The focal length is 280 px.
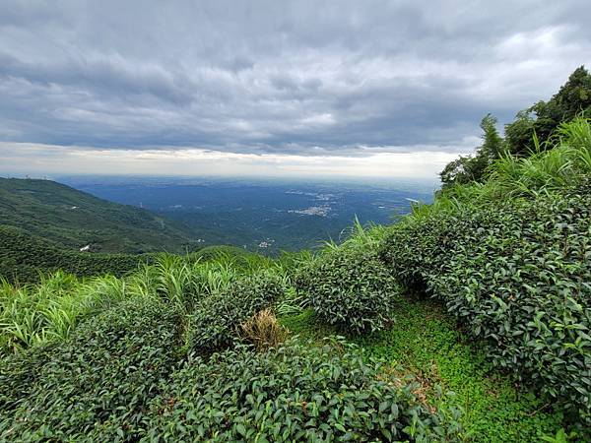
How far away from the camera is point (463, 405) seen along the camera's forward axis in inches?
94.6

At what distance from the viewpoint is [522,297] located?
239 cm

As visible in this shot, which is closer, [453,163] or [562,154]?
[562,154]

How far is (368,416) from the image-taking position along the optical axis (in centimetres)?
170

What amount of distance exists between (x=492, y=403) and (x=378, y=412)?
1.38 metres

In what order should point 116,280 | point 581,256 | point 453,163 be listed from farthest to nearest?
point 453,163
point 116,280
point 581,256

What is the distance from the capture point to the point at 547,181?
12.5 feet

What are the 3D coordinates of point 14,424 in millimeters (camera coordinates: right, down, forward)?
(-2392, 1730, 2400)

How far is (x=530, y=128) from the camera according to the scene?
341 inches

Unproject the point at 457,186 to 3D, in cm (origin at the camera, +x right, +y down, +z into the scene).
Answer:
(287, -62, 499)

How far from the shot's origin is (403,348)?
320cm

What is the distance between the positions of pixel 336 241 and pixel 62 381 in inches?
189

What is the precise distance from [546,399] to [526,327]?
1.90ft

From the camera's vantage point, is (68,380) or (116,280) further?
(116,280)

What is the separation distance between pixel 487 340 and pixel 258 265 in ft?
13.8

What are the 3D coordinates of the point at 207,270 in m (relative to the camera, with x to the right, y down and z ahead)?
(-1.69, 0.93, 5.41)

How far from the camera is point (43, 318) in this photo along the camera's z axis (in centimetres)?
482

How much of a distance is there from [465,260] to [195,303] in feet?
13.3

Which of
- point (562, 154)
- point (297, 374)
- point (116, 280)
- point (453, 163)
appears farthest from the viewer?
point (453, 163)

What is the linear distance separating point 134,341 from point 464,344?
12.3 ft

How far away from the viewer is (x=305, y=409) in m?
1.81

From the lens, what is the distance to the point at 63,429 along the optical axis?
2312 millimetres

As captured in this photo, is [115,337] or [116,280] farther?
[116,280]
